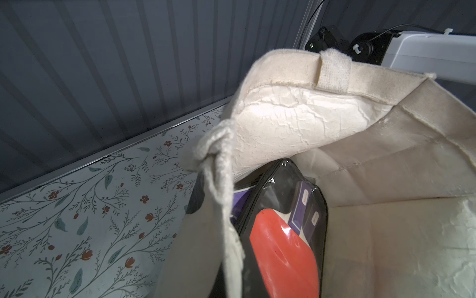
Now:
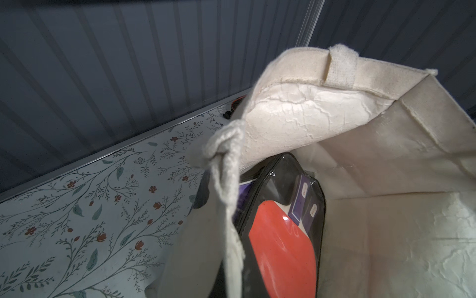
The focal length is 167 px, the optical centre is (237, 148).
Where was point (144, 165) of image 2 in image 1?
[135, 173]
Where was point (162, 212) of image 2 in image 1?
[155, 224]
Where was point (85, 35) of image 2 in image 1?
[67, 31]
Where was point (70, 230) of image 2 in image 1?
[51, 248]
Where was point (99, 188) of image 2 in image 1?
[85, 198]
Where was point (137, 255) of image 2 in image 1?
[128, 273]
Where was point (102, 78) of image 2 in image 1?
[87, 79]
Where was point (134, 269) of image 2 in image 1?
[124, 290]
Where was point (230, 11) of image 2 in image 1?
[228, 9]
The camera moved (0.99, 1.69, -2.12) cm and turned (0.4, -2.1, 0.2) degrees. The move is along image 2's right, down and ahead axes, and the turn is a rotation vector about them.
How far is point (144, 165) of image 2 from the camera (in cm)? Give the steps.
In image 1: (135, 173)
Lens distortion: small
Without the rotation = (135, 173) rotated by (-0.4, 2.1, -0.2) degrees = (143, 174)
Shift in y = 174 - 165 = 9 px, too small to triangulate
Estimated depth ~ 41.7 cm
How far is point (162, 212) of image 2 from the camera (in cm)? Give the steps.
In image 1: (155, 224)
Lens distortion: small
Without the rotation = (155, 224) rotated by (-0.4, 2.1, -0.2) degrees = (162, 224)
Shift in y = 224 - 212 = 12 px
Pixels from centre = 224 - 148 = 76 px
Depth = (focal length * move down - pixels from centre * move ahead) / shift = (167 * 1.69 - 76 * (-2.12)) / 12 = (282.23 - (-161.12)) / 12 = 443.35 / 12 = 36.9 cm
